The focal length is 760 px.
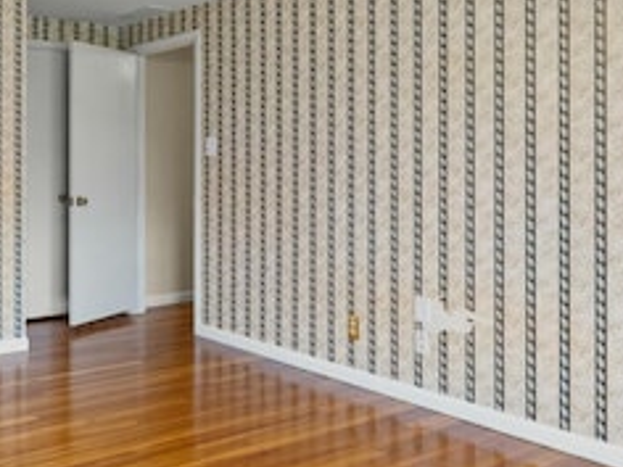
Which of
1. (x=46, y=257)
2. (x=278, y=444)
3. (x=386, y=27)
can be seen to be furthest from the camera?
(x=46, y=257)

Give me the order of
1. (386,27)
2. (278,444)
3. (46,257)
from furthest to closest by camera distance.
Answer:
(46,257) > (386,27) > (278,444)

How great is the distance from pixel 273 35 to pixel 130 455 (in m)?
2.53

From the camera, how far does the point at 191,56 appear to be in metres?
6.10

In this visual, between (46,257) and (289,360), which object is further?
(46,257)

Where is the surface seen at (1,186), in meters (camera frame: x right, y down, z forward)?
(-1.86, -0.28, 4.26)

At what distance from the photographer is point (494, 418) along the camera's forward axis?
3.65 meters

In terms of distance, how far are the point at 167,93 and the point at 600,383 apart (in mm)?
3911

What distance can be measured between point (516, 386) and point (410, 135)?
1189mm

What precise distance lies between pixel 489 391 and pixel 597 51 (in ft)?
4.88

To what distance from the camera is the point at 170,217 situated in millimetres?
6123

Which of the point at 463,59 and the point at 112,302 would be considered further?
the point at 112,302

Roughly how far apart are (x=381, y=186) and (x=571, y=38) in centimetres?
109

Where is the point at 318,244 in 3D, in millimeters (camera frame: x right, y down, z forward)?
(-4, 45, 4305)

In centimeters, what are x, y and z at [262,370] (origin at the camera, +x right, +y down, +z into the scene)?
(-31, 74, 432)

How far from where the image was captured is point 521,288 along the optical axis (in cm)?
355

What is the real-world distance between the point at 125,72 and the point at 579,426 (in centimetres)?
357

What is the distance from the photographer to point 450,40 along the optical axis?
12.0 ft

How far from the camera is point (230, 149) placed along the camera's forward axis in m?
4.74

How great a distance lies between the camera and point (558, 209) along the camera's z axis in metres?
3.40

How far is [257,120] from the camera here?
4550 mm

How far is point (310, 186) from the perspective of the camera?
4.31 meters

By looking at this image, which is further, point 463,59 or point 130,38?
point 130,38
